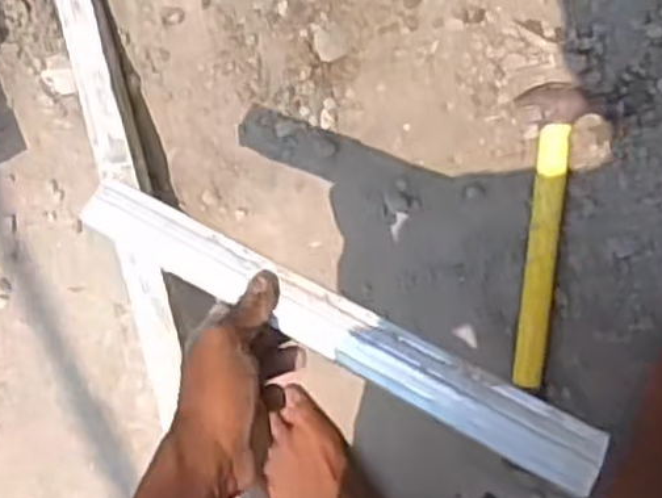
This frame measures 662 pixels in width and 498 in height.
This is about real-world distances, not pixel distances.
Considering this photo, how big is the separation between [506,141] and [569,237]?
10.3cm

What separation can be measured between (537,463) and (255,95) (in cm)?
45.5

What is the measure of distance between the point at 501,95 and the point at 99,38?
1.238 ft

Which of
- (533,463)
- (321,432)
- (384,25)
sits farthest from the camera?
(321,432)

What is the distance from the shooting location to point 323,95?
83.8cm

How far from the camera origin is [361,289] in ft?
2.891

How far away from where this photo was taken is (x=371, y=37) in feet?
2.680

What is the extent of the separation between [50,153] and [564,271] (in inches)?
20.23

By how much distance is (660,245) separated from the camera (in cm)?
81.1

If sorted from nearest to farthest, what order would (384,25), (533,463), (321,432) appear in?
(533,463), (384,25), (321,432)

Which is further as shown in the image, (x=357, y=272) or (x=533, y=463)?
(x=357, y=272)

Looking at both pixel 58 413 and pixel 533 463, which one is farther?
pixel 58 413

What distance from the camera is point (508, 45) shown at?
0.803 m

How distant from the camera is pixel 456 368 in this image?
0.529 metres

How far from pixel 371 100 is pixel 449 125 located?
0.250ft

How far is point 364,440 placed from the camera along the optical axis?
35.48 inches

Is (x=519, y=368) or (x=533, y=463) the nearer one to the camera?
(x=533, y=463)

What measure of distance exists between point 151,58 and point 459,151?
1.019 feet

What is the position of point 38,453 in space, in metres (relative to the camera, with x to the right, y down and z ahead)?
(-0.311, 0.216, 0.956)

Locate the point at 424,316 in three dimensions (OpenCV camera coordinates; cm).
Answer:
(8.8, 6.2, 87.8)

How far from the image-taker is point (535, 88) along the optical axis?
0.809 metres

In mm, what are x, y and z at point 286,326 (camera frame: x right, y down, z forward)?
(-27, 46, 551)

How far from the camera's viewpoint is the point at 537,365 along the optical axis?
0.854 m
